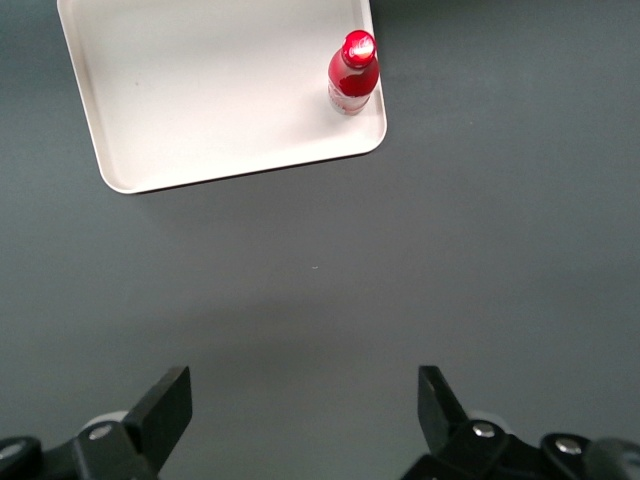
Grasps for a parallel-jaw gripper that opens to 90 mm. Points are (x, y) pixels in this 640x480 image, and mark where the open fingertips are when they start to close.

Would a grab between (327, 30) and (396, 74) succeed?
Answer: Yes

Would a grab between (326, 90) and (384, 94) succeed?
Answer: No

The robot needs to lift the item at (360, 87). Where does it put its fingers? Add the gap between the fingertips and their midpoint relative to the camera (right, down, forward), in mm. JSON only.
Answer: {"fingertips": [[327, 64], [386, 66]], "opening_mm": 54, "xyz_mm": [30, -160, 351]}

